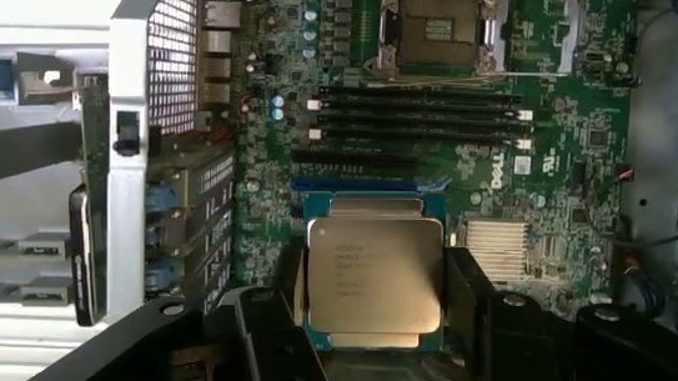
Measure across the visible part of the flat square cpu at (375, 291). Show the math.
Real size ~ 3.2 cm
Edge pixels: (375, 219), (375, 334)
Size in pixels = 334 - 219 = 115 px
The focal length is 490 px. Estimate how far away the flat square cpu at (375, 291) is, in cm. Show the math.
Depth = focal length * real size / size in pixels = 490 * 3.2 / 115 = 13.6 cm
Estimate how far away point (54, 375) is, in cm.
7.4
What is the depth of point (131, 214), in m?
0.216
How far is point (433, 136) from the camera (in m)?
0.359
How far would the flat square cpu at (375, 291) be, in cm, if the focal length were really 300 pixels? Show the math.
Depth = focal length * real size / size in pixels = 300 * 3.2 / 115 = 8.3 cm
